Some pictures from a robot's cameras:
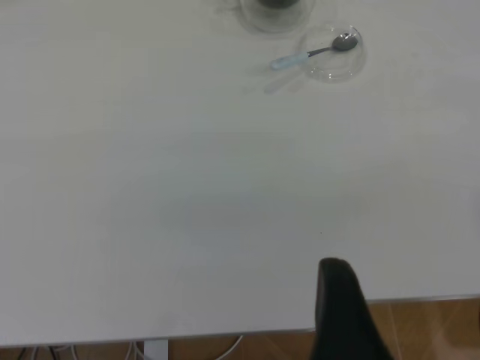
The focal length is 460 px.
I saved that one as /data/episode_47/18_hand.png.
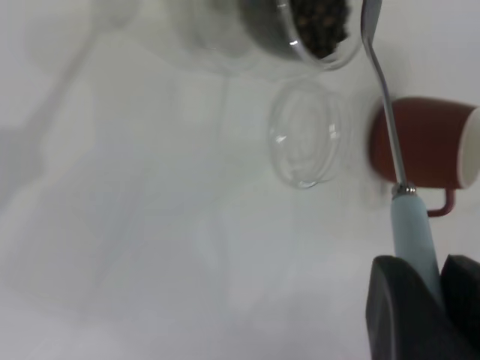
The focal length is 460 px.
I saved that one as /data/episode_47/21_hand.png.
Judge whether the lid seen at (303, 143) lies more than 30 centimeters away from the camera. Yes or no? Yes.
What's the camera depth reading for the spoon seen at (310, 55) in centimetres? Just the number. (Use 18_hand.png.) 58.6
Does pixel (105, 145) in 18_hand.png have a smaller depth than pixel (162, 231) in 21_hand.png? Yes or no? No.
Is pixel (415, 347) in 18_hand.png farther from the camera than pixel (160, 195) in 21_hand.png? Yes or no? Yes.
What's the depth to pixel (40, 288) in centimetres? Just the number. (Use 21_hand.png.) 24.1
